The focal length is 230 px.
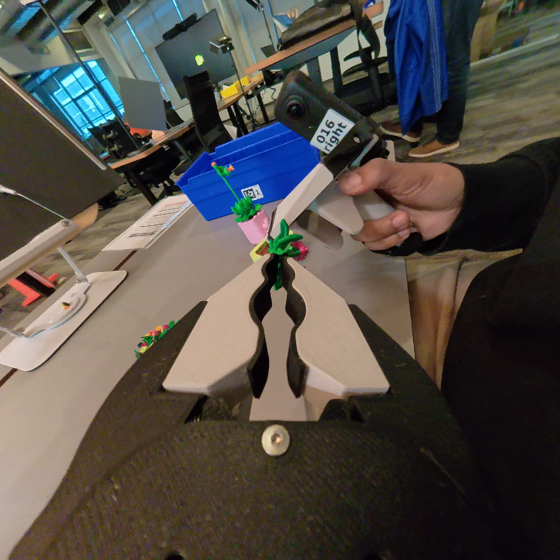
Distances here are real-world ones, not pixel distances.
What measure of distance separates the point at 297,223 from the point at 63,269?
3589 mm

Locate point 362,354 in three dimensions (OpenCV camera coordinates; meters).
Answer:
(0.026, 0.024, 0.074)

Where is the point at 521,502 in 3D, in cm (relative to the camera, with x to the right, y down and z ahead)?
(12.5, 11.6, 12.2)

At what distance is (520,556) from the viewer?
0.040m

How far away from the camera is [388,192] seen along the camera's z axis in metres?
0.211

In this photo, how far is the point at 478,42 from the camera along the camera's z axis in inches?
112.08

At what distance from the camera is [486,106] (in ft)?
6.613

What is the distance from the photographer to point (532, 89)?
76.61 inches

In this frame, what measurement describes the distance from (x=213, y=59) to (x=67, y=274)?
5.038 m

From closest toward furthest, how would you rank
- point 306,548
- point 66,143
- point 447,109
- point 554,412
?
point 306,548 → point 554,412 → point 66,143 → point 447,109

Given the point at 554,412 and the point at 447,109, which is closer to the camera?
the point at 554,412

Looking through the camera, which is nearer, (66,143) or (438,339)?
(438,339)

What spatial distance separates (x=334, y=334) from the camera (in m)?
0.081

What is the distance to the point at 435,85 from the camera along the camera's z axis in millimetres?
1321

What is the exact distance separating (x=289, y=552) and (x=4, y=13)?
764.0cm

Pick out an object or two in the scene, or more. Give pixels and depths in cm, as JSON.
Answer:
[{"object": "blue bin", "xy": [260, 169], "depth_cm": 45.6}, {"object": "grey table", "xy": [169, 281], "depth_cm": 42.6}, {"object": "sheet holder", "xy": [151, 224], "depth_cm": 68.4}, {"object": "green toy plant sprig", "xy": [285, 242], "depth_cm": 14.9}, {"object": "pink pot", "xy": [253, 227], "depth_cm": 37.0}, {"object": "monitor stand", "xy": [60, 318], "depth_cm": 44.2}]

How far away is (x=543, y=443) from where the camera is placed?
12.5 centimetres

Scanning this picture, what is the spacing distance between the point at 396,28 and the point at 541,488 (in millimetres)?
1975
